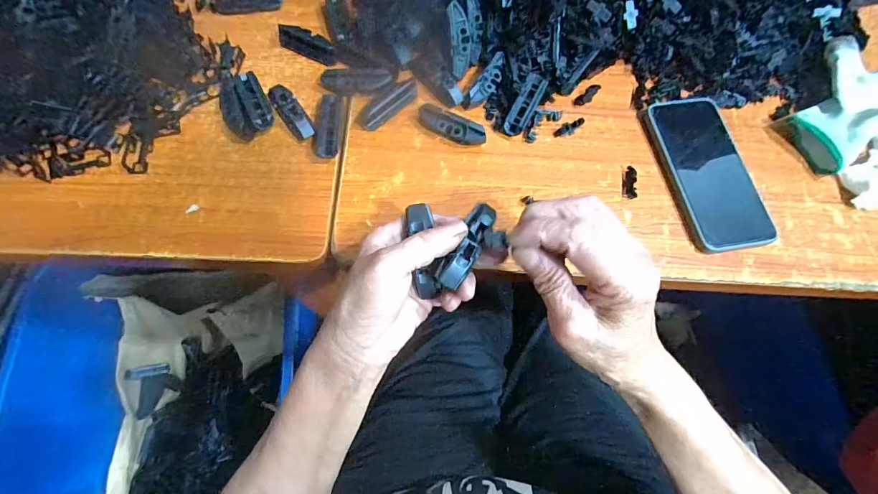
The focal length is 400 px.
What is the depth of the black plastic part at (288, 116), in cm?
39.7
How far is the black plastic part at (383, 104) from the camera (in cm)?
41.1
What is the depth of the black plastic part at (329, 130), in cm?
39.3
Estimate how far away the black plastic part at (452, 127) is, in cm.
39.4
